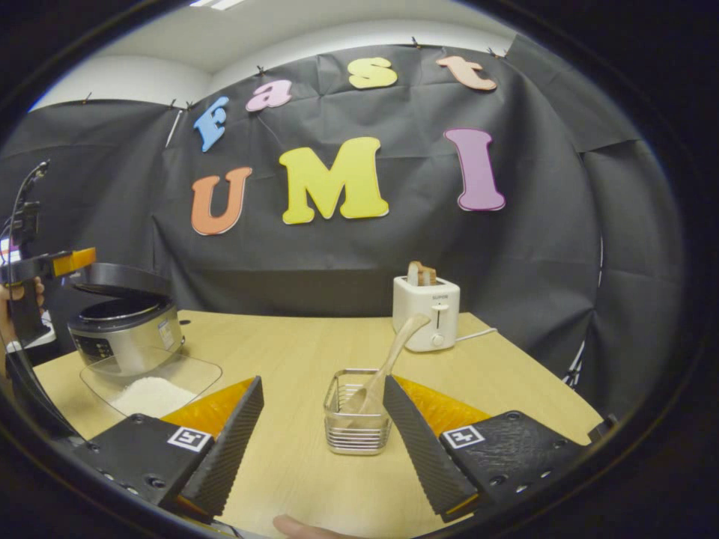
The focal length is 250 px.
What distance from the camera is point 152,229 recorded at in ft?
2.97

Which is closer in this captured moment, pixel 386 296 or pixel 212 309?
pixel 386 296

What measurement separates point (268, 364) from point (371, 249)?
47.0 centimetres

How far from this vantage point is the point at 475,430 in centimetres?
6.8

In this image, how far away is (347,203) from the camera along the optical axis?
0.75 m

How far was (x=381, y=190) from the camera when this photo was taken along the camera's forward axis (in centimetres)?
72.3

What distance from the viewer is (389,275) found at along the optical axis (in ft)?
2.48

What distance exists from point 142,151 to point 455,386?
1666 mm

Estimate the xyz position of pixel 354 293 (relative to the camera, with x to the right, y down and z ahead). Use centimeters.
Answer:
(-1.4, 8.4, 79.1)

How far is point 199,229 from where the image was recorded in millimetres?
880

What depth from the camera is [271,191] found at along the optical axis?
0.83 meters

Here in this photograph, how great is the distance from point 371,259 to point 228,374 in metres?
0.53

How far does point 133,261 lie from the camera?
82.2 centimetres

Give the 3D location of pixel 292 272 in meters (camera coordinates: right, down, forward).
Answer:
(-0.221, 0.007, 0.802)

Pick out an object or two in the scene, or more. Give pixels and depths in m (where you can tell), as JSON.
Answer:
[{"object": "wire chopstick holder", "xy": [358, 412]}, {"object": "silver rice cooker", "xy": [126, 340], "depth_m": 0.251}, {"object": "wooden table", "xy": [292, 351], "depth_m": 0.542}, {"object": "white toaster", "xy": [429, 308], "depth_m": 0.501}, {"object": "wooden spoon", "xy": [389, 355]}]

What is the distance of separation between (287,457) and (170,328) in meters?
0.38

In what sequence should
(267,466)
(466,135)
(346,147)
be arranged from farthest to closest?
1. (346,147)
2. (466,135)
3. (267,466)

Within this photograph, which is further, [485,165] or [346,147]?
[346,147]
